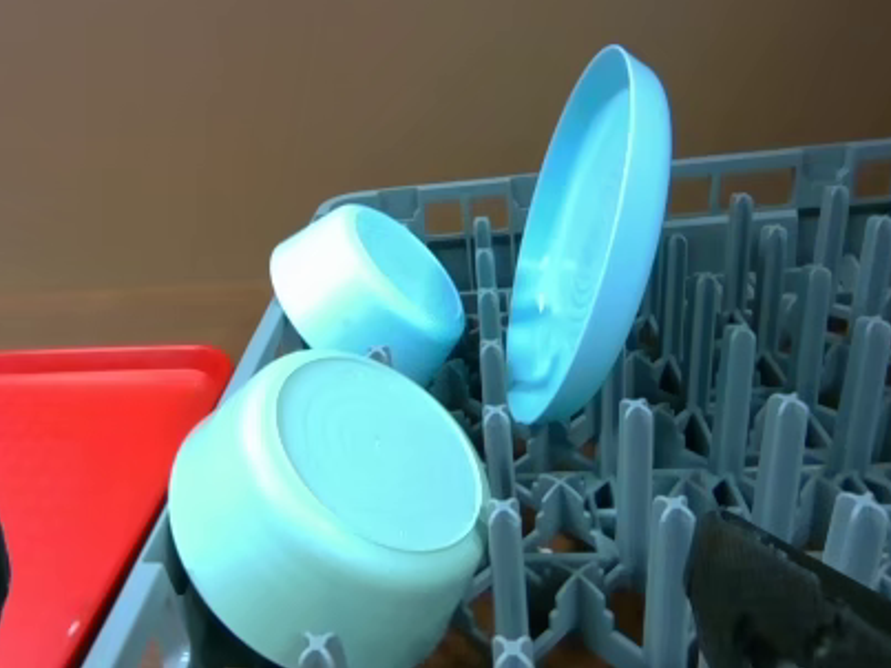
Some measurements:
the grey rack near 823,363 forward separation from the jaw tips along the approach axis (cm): 25.6
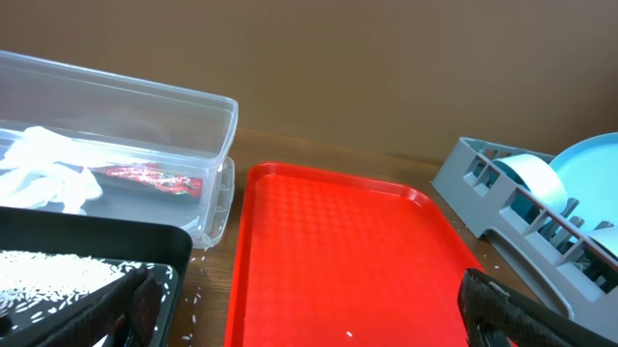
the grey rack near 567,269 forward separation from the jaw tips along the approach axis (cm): 20.0
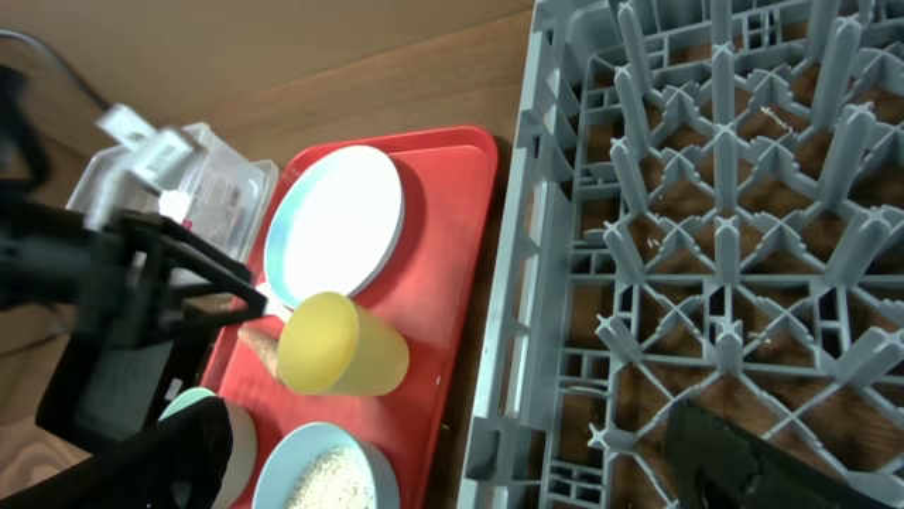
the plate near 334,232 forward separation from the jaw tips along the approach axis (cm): 37.7
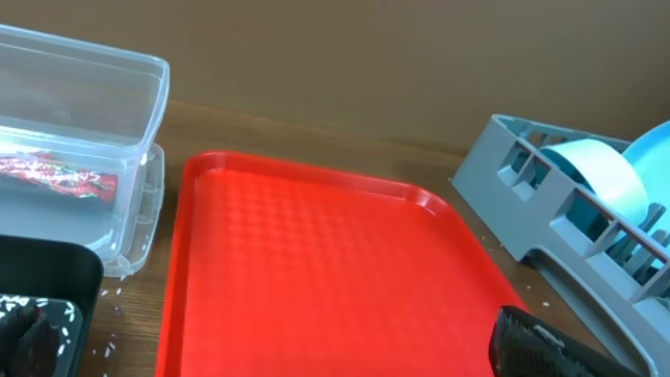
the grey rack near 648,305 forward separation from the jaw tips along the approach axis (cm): 20.1
